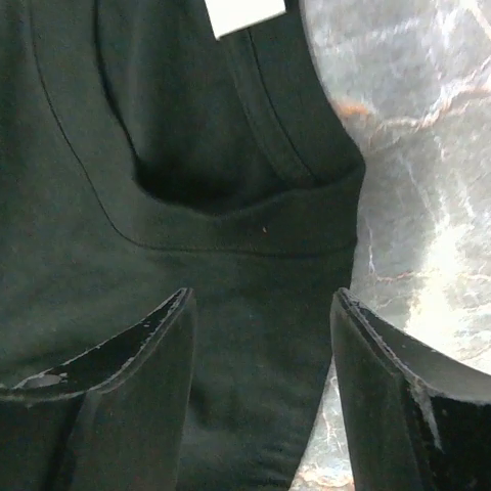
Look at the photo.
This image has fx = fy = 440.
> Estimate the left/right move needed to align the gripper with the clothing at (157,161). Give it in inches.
1.7 inches left
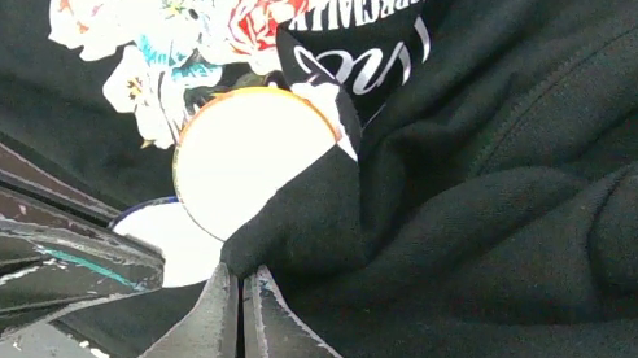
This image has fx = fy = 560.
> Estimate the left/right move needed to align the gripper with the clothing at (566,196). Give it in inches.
3.7 inches right
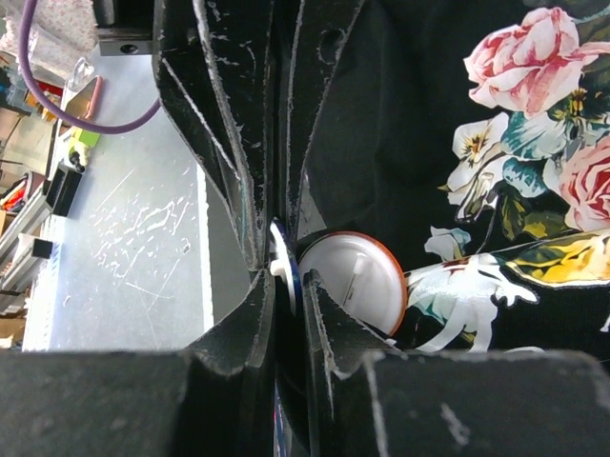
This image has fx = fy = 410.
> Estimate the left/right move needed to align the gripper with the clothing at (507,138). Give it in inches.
3.8 inches right
